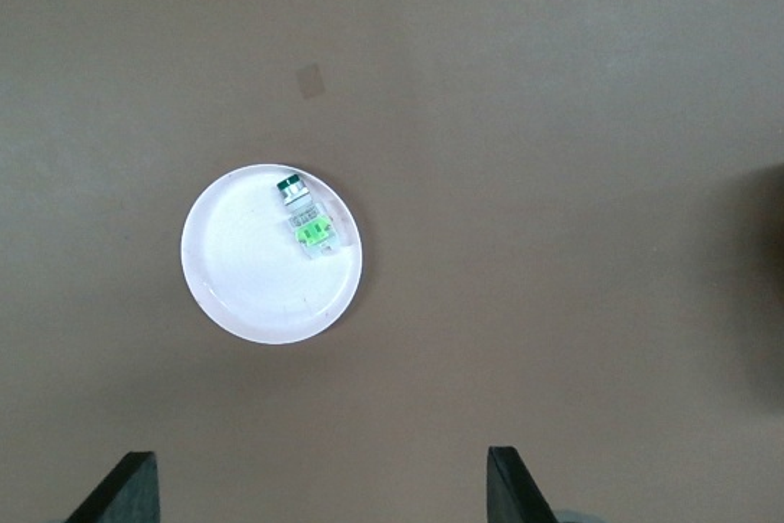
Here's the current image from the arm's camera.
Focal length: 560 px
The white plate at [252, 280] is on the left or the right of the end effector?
Pretty sure it's left.
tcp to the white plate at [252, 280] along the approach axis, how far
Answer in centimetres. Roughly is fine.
42 centimeters or so.
